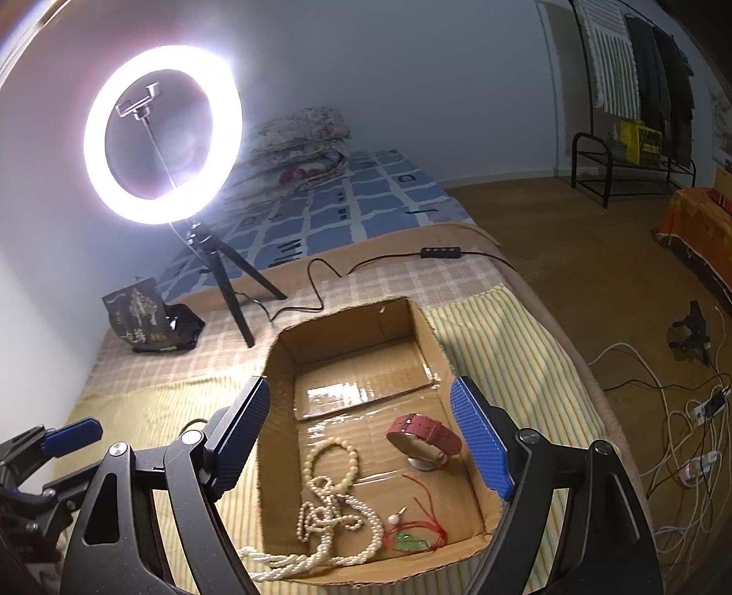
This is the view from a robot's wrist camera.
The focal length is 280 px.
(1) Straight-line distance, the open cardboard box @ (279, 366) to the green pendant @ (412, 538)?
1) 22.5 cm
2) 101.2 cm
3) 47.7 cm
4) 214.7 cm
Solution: 1)
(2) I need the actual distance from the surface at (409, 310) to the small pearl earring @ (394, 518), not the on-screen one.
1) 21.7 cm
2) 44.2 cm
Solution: 1)
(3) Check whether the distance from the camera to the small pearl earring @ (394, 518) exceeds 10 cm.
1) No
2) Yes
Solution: 2)
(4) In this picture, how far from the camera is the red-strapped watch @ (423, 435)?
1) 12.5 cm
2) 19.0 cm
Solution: 2)
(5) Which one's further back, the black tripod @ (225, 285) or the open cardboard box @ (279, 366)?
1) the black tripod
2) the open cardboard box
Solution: 1)
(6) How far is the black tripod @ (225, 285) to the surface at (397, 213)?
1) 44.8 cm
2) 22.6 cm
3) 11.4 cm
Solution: 1)
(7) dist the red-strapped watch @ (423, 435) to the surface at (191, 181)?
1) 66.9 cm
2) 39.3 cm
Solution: 2)
